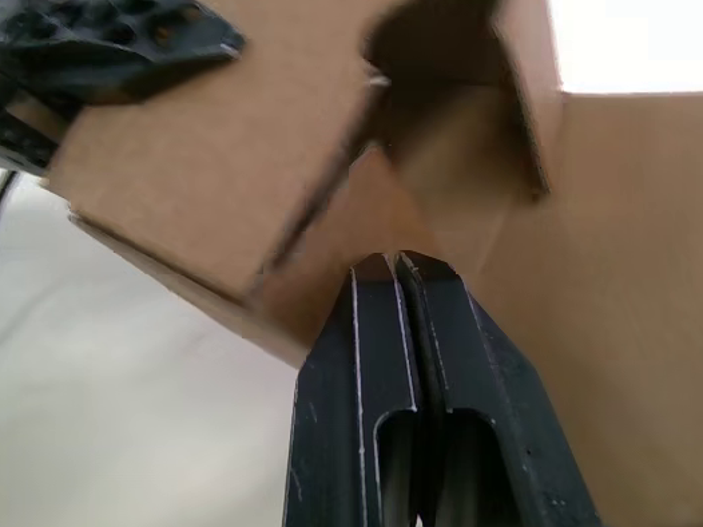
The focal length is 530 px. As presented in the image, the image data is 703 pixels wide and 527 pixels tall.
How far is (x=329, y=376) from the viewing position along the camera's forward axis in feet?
0.217

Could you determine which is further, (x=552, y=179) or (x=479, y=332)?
(x=552, y=179)

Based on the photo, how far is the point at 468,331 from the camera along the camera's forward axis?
7.1 centimetres

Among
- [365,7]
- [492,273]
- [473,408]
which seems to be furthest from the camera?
[492,273]

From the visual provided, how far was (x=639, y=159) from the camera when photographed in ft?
0.388

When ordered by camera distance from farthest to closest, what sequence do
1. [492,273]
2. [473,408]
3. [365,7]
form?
[492,273], [365,7], [473,408]

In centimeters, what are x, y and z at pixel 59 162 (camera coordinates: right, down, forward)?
(-6.9, -2.4, 12.2)

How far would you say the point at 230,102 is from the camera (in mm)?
96

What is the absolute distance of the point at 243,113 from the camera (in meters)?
0.093

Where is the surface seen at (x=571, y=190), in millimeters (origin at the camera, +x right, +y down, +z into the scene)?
(52, -17, 124)

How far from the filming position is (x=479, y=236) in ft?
0.430

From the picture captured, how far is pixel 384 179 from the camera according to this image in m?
0.104

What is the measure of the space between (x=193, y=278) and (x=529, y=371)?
5.2 cm

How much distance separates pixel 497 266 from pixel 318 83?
0.064 m

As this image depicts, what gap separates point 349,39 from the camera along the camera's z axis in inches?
3.46

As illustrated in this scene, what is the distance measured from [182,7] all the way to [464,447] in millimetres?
100

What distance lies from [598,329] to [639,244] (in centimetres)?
2.1

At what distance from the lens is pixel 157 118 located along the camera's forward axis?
0.105 meters

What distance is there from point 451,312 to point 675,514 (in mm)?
53

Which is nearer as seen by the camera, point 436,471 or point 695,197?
point 436,471

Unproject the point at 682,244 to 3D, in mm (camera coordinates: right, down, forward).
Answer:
(68, -4, 107)

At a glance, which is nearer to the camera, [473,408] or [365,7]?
[473,408]

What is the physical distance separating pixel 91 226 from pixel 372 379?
0.073 metres
